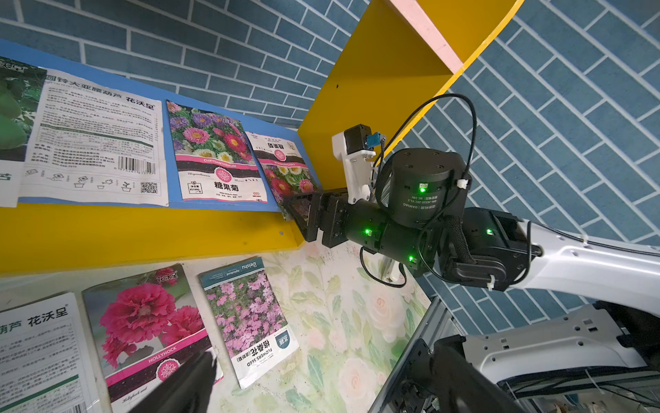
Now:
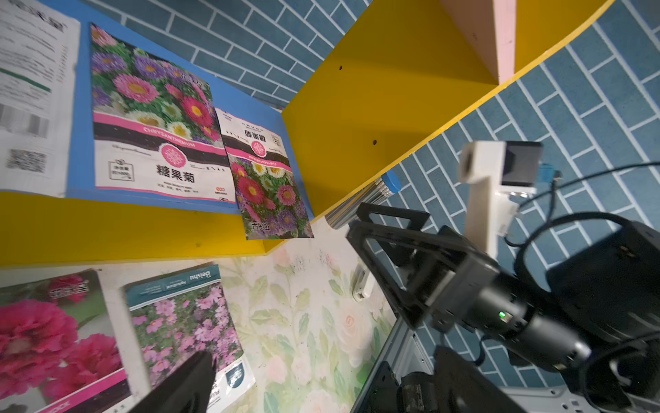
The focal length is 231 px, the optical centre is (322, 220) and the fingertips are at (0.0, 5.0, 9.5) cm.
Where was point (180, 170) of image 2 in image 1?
[228, 183]
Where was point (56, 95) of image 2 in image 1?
[156, 148]
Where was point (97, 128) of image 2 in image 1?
[179, 164]
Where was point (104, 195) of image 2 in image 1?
[187, 204]
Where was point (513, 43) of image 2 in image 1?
[447, 45]
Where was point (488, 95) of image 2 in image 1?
[444, 87]
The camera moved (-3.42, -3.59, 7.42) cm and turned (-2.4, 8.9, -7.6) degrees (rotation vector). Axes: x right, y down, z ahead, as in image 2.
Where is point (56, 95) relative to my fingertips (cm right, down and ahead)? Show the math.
Match in image 1: (156, 148)
Lens distortion: small
With the camera's turn undone = (156, 148) rotated by (2.4, -8.9, 7.6) degrees = (105, 99)
Parallax in x = 105 - 56 = 49 px
Pixels from centre = 105 - 322 = -217 px
Depth = (focal length · move right - pixels from centre · move ahead) / parallax = (231 · (-3.42) - (-217) · 7.42) / 49 = (-790.02 - (-1610.14)) / 49 = 820.12 / 49 = 16.7 cm
Right of the camera ≈ -19.2 cm
Down from the camera ≈ -8.5 cm
From the fingertips = (right, down, depth) - fingertips = (-19.2, -8.5, 16.7) - (0.0, 5.0, 9.5) = (-19.2, -13.5, 7.2) cm
If I closed now, would that point be between the fingertips? no
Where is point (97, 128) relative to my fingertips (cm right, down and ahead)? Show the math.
Match in image 1: (179, 164)
Lens distortion: small
With the camera's turn undone = (179, 164) rotated by (2.4, -8.9, 7.6) degrees = (132, 123)
Parallax in x = 132 - 97 = 35 px
Pixels from centre = 132 - 322 = -190 px
Depth = (focal length · move right - pixels from centre · move ahead) / parallax = (231 · (-3.42) - (-190) · 7.42) / 35 = (-790.02 - (-1409.8)) / 35 = 619.78 / 35 = 17.7 cm
Right of the camera ≈ -17.2 cm
Down from the camera ≈ -6.7 cm
From the fingertips = (right, down, depth) - fingertips = (-17.2, -6.7, 17.7) - (0.0, 5.0, 9.5) = (-17.2, -11.7, 8.2) cm
If I closed now, would that point be between the fingertips? no
